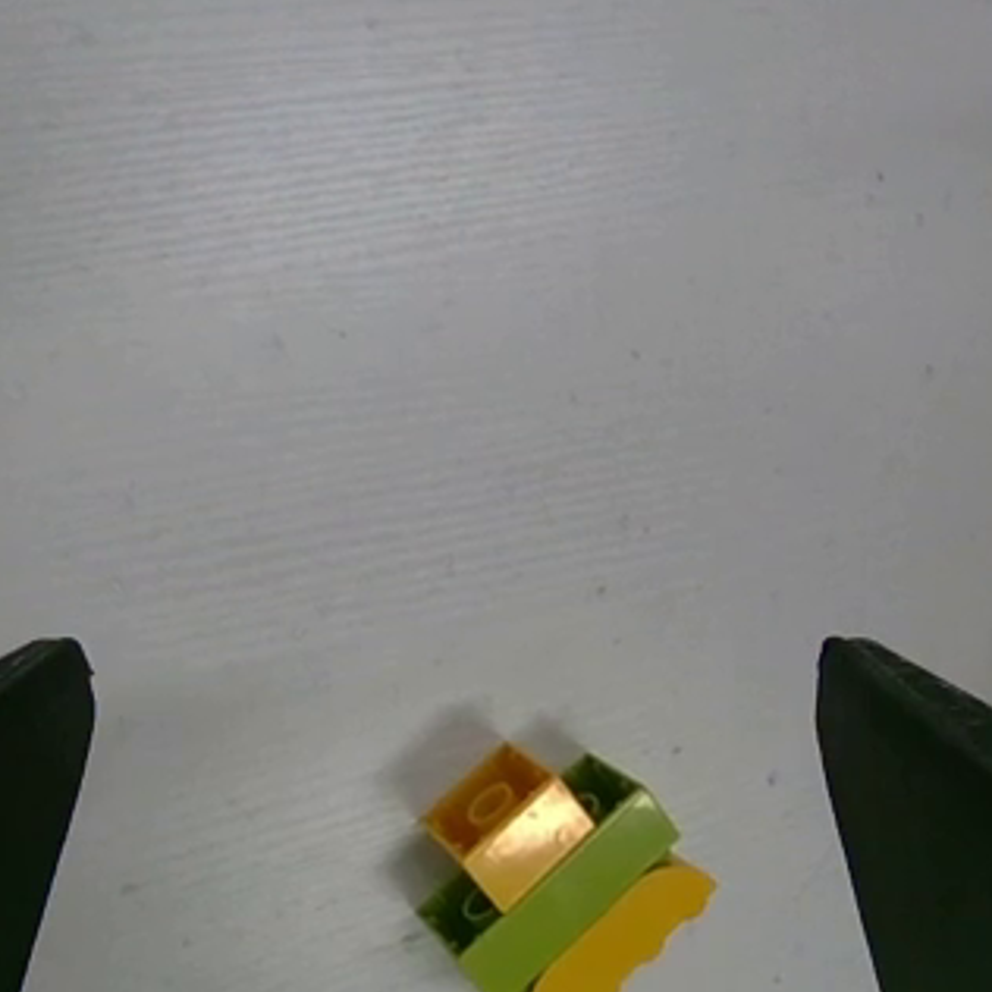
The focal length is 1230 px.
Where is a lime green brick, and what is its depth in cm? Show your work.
Pixel: (500, 952)
Edge pixels: (459, 961), (645, 792)
Size in pixels = √((645 − 459)² + (961 − 792)²) = 251 px
Physical size ≈ 6.1 cm
Distance from the camera = focal length × physical size ÷ size in pixels = 1230 × 6.1 ÷ 251 = 29.9 cm
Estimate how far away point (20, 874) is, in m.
0.130
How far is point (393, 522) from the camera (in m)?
0.308
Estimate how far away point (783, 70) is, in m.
0.336
